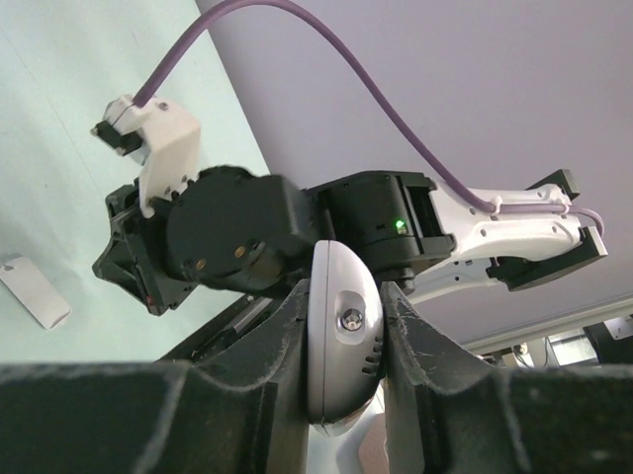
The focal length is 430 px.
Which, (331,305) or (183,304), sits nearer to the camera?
(331,305)

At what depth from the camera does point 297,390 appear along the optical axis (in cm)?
9.1

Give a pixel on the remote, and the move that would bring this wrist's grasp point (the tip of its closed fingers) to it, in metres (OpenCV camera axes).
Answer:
[343, 336], offset (-0.005, 0.005, -0.044)

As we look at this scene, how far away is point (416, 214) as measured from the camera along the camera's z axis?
290 mm

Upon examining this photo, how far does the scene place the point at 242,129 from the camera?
31.77 inches

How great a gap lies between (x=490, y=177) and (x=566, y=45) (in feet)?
0.83

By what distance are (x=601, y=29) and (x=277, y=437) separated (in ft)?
2.80

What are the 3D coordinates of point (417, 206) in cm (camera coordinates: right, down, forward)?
(7.1, -2.1, 29.3)

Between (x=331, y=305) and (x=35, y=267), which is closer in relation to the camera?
(x=331, y=305)

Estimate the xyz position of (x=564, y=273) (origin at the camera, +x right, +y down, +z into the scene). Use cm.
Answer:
(24.4, 3.6, 39.7)

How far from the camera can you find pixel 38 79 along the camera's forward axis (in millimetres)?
440

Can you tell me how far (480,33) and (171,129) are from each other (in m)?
0.64

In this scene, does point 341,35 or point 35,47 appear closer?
point 35,47

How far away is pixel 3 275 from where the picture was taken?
34.5cm

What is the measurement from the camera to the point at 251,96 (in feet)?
2.86

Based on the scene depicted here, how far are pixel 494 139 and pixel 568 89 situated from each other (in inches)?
5.77

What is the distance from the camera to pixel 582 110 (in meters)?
0.70

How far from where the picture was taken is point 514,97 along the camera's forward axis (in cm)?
72.7
